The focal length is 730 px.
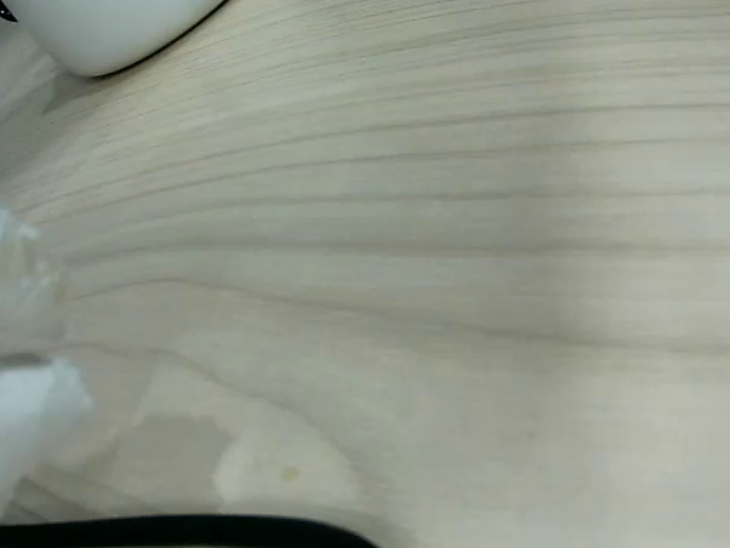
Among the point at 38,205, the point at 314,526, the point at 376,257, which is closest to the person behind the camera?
the point at 314,526

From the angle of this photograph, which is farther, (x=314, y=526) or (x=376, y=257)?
(x=376, y=257)

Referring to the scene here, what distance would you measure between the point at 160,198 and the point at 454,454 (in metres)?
0.09

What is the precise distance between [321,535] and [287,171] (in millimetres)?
68

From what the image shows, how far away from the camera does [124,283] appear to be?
0.422 feet

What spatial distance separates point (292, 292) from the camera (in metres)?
0.11

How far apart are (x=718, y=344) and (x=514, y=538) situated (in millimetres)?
31

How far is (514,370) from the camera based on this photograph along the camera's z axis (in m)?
0.08

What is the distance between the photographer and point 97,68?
0.20m

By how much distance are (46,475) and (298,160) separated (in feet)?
0.23

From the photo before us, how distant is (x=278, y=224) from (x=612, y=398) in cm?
6.4

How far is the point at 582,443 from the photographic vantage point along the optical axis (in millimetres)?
72

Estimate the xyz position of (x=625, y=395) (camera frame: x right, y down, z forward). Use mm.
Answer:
(28, 13, 73)

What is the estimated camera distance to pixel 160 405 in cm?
10.4

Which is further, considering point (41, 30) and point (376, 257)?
point (41, 30)

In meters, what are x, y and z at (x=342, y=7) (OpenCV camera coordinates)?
(-0.006, -0.063, 0.160)

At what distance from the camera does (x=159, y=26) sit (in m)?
0.18

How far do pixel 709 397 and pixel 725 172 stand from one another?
33 millimetres

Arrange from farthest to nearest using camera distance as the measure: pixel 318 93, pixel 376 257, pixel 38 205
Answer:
pixel 38 205 > pixel 318 93 > pixel 376 257

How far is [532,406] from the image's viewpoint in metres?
0.08

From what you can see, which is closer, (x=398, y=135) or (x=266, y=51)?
(x=398, y=135)

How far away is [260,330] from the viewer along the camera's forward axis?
4.11 inches

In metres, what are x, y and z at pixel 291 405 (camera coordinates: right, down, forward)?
(-0.010, 0.017, 0.093)
